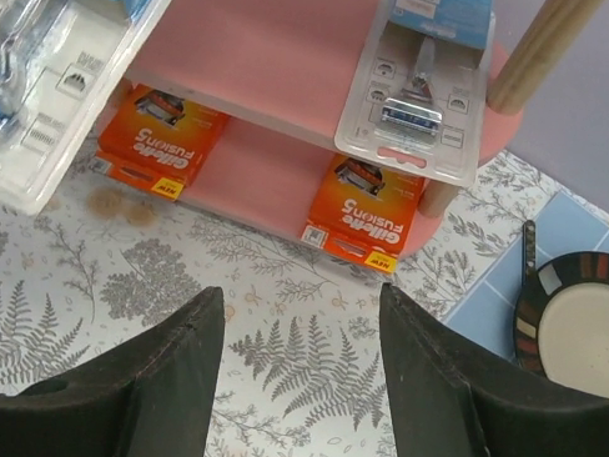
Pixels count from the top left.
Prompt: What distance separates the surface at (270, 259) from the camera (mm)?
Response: Close to 514 millimeters.

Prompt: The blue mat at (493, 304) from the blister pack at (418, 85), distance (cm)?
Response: About 27 centimeters, straight-line.

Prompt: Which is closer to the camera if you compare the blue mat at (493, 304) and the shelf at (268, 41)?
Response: The shelf is the nearer one.

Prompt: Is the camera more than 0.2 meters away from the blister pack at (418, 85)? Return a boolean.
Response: true

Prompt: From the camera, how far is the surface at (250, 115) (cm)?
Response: About 36 centimeters.

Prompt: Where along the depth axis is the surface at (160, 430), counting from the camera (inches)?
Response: About 3 inches.

